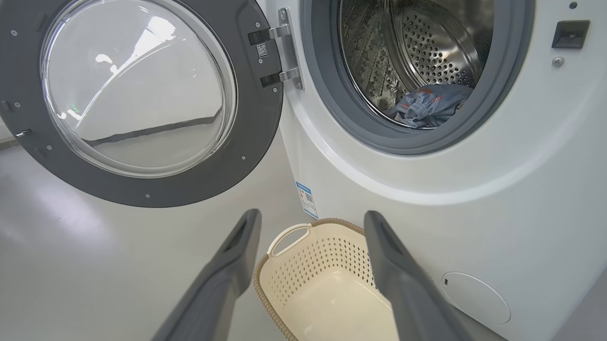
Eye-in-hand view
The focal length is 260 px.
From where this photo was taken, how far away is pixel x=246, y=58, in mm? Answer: It's 438 mm away.
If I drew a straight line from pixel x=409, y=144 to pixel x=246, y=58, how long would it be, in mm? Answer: I'd say 301 mm.
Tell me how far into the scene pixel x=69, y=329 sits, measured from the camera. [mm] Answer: Roughly 566 mm.
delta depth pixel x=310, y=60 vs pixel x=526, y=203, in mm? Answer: Roughly 190 mm farther from the camera.
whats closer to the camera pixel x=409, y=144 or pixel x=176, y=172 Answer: Pixel x=409, y=144 is in front.
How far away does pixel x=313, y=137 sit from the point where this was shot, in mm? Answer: 525 mm.
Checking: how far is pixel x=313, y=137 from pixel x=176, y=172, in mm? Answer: Somewhere around 263 mm.
